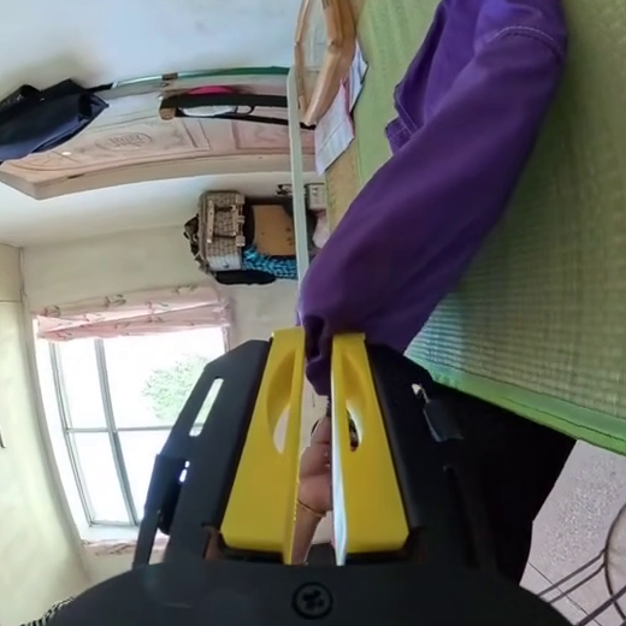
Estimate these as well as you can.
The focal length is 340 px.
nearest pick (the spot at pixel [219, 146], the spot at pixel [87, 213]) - The spot at pixel [219, 146]
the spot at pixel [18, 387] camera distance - 3.04 meters
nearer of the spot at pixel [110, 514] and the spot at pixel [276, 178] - The spot at pixel [276, 178]
